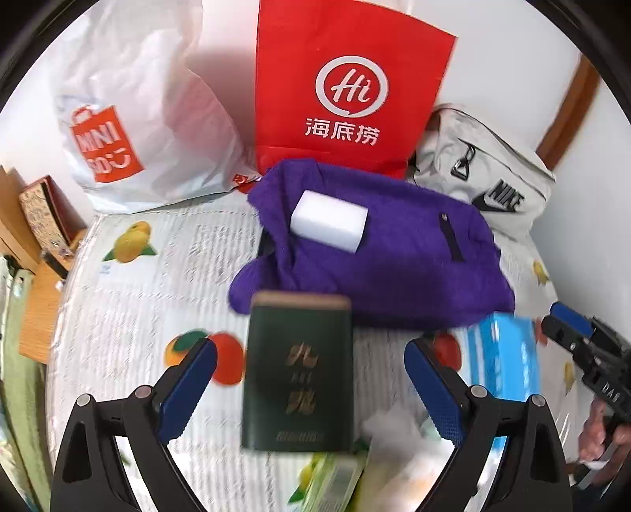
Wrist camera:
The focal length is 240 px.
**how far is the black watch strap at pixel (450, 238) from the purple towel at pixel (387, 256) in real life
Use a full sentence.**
The black watch strap at pixel (450, 238) lies at a distance from the purple towel at pixel (387, 256) of about 5.2 inches.

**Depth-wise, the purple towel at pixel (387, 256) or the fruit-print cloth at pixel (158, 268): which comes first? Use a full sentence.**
Between the fruit-print cloth at pixel (158, 268) and the purple towel at pixel (387, 256), the nearer to the camera turns out to be the fruit-print cloth.

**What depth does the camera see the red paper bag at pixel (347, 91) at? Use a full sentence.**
From the lens, the red paper bag at pixel (347, 91) is about 8.8 inches away.

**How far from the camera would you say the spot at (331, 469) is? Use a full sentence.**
The spot at (331, 469) lies at roughly 5.2 inches from the camera.

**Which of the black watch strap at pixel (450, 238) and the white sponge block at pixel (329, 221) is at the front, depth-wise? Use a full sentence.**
Between the white sponge block at pixel (329, 221) and the black watch strap at pixel (450, 238), the nearer to the camera turns out to be the white sponge block.

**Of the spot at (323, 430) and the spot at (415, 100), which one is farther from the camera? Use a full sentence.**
Between the spot at (415, 100) and the spot at (323, 430), the more distant from the lens is the spot at (415, 100).

